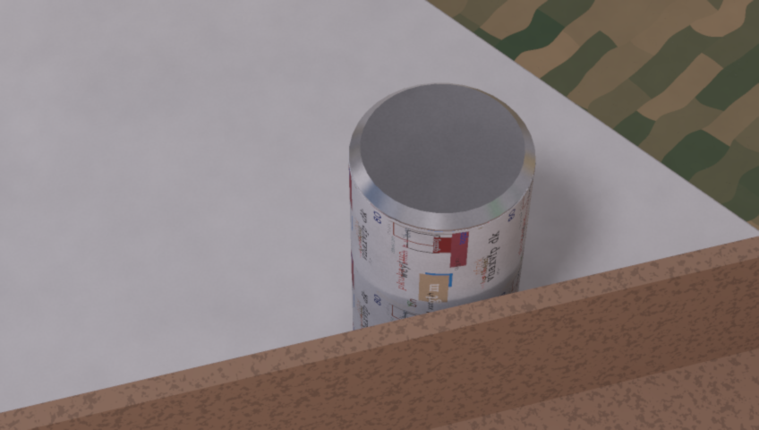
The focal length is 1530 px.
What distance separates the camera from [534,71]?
167.0 centimetres

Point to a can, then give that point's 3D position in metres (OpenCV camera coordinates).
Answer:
(437, 202), at (0.020, -0.004, 0.524)

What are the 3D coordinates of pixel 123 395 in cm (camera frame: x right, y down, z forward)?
(-8.9, 6.3, 53.3)

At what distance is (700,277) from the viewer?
567 millimetres

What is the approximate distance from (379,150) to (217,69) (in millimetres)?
204

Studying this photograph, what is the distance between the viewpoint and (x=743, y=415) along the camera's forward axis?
61.0 centimetres

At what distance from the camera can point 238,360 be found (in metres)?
0.541

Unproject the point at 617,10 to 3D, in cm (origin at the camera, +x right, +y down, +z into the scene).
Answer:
(26.7, -23.0, 172.3)

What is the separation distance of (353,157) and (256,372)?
0.271 ft

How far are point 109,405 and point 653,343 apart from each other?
21.3cm

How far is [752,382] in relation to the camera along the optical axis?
2.030ft

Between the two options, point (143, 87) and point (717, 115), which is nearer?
point (143, 87)

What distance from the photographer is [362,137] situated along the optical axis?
54.0cm

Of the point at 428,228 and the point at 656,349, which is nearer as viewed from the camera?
the point at 428,228

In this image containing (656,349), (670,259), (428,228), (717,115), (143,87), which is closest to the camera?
(428,228)

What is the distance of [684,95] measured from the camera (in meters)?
1.650

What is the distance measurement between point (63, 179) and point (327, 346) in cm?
19.4

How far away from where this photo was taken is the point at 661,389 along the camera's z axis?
617 millimetres
